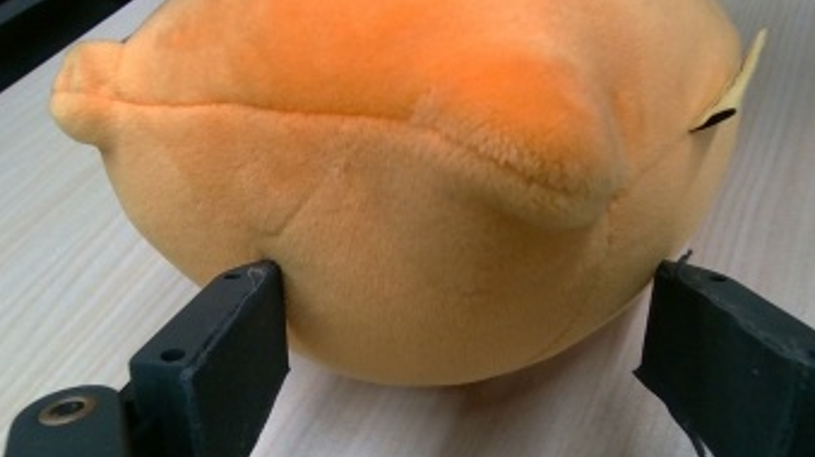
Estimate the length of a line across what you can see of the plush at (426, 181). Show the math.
True span ≈ 11.6 cm
Endpoints: (111, 181), (720, 181)
Apparent span = 720 − 111 = 609 px
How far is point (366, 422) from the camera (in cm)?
13.8
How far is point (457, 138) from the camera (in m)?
0.073
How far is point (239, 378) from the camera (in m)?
0.077
